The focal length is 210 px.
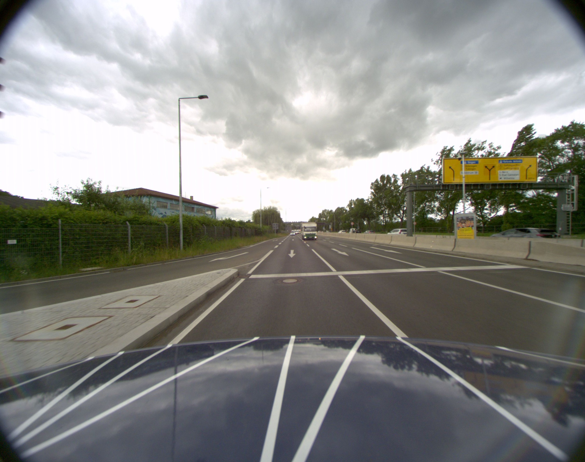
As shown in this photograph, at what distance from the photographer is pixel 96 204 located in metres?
13.9

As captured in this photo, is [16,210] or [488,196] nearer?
[16,210]

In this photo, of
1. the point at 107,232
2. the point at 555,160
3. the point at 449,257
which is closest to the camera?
the point at 107,232

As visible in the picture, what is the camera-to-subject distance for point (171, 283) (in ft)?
23.7

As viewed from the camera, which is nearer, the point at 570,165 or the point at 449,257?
the point at 449,257

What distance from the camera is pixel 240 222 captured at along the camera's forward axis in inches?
1355

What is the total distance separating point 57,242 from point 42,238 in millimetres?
511

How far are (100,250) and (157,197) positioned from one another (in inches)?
1301

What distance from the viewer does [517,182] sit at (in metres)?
19.9

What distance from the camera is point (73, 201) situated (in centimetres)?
1474

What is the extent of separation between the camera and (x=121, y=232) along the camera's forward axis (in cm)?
1147

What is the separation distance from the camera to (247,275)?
26.4 ft

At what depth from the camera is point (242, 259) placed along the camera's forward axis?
13.1m

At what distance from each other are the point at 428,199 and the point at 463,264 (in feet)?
173

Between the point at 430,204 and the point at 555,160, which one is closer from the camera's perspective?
the point at 555,160

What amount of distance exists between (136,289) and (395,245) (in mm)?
18060

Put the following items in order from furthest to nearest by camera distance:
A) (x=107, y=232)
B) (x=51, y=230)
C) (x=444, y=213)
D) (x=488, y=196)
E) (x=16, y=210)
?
(x=444, y=213) > (x=488, y=196) > (x=16, y=210) > (x=107, y=232) > (x=51, y=230)

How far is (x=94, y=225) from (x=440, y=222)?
64.9m

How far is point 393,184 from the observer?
6721 centimetres

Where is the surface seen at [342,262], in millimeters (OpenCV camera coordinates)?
(2838, 1734, 11998)

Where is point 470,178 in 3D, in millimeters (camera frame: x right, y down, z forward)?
(17166, -5327, 19918)

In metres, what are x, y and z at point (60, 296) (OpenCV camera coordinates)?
(-7.10, 1.93, 6.25)

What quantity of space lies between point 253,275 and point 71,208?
13.8 m
